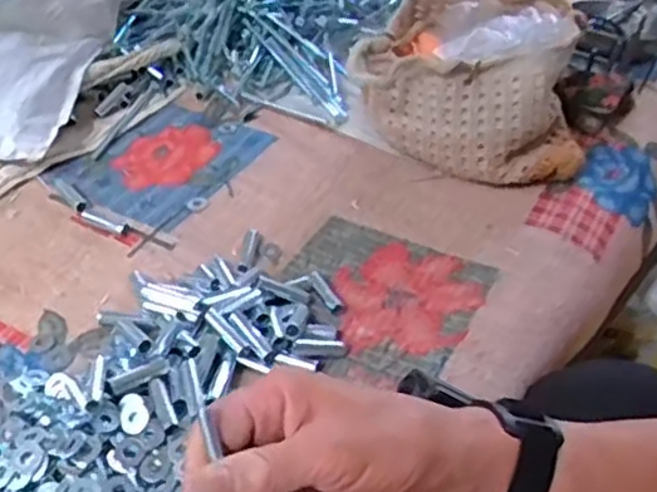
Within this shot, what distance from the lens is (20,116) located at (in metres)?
0.71

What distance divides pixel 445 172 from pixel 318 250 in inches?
6.14

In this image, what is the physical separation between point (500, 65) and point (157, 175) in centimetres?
32.6

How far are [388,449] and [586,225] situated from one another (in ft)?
1.42

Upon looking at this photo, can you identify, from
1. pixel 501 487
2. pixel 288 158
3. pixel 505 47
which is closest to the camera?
pixel 501 487

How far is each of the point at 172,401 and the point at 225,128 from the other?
360mm

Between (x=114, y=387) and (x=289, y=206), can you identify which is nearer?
(x=114, y=387)

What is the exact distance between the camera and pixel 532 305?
24.57 inches

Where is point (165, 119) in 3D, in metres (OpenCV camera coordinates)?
(-0.169, -0.131, 0.802)

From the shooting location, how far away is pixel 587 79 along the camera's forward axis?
2.648 ft

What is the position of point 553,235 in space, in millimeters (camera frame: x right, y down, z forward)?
(191, -9, 672)

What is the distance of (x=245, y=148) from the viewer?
759 mm

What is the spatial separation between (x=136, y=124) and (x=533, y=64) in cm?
39.4

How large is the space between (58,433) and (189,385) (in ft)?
0.29

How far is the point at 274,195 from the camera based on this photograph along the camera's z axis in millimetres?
710

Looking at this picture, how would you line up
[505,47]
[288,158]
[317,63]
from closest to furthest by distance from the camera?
[505,47]
[288,158]
[317,63]

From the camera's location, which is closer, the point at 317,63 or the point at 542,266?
the point at 542,266

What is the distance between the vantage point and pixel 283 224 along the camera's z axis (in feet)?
2.25

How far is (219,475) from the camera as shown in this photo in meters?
0.31

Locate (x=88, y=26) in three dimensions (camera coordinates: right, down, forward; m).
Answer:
(-0.253, -0.231, 0.812)

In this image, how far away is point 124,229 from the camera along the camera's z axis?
2.160 ft

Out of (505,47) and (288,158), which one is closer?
(505,47)

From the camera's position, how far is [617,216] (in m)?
0.72
